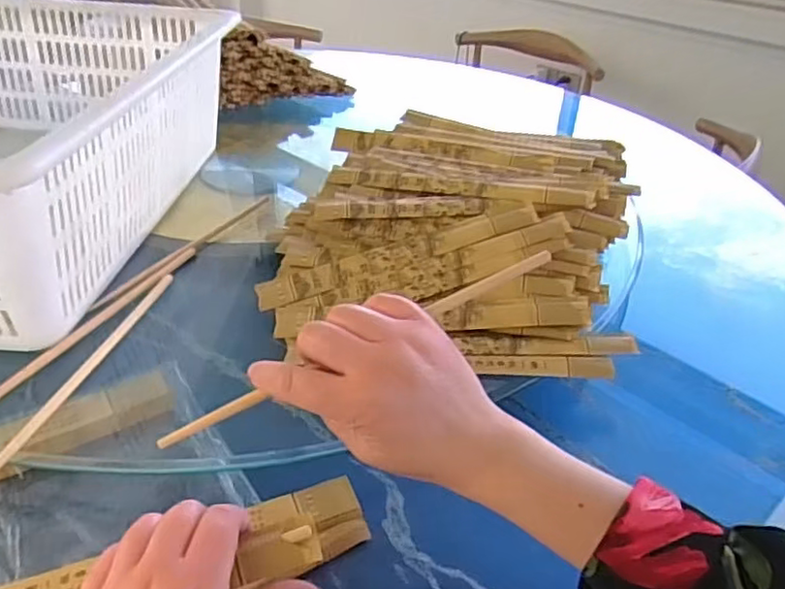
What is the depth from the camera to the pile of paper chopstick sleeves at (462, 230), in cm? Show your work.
Edges: (255, 292), (636, 345)
Real span across the view ≈ 37.4 cm
Span in the image = √((636 − 255)² + (345 − 292)²) = 385 px
Focal length ≈ 640 px
Depth = focal length × real span / span in the image = 640 × 37.4 / 385 = 62.2 cm
